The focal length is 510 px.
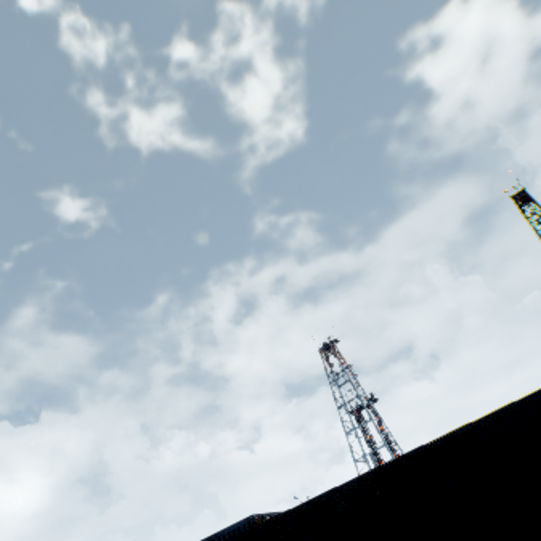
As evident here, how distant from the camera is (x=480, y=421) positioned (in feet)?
11.1

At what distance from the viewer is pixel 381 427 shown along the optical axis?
72.7 meters

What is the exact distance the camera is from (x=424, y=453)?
3513mm

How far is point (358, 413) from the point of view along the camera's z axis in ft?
250
